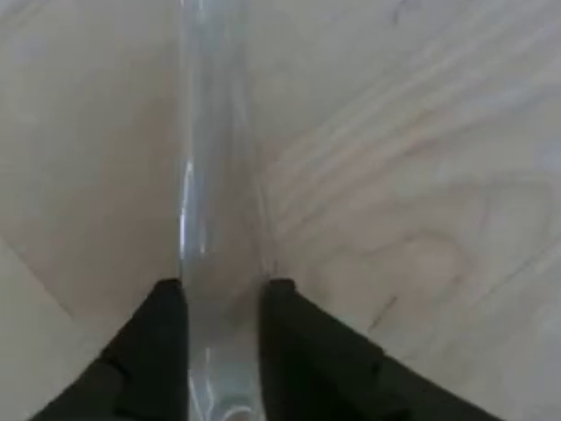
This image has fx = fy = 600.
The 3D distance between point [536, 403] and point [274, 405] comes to 4.7 centimetres.
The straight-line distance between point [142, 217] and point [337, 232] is 3.0 centimetres.
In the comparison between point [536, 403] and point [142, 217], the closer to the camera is point [142, 217].
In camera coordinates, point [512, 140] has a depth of 9.6 centimetres.
